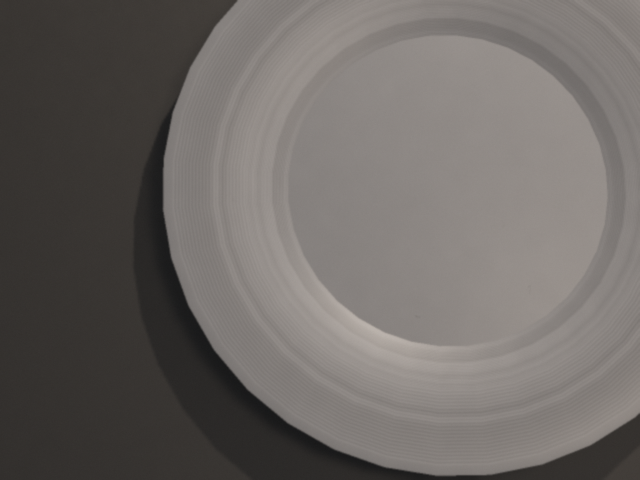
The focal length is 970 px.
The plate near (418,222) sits 13.3 inches from the camera.
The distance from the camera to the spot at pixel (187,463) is 12.9 inches.
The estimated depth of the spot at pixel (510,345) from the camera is 13.0 inches.
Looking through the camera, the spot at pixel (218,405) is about 13.1 inches away.
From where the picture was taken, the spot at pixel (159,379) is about 13.1 inches away.
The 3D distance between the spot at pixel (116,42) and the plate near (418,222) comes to 5.1 inches.
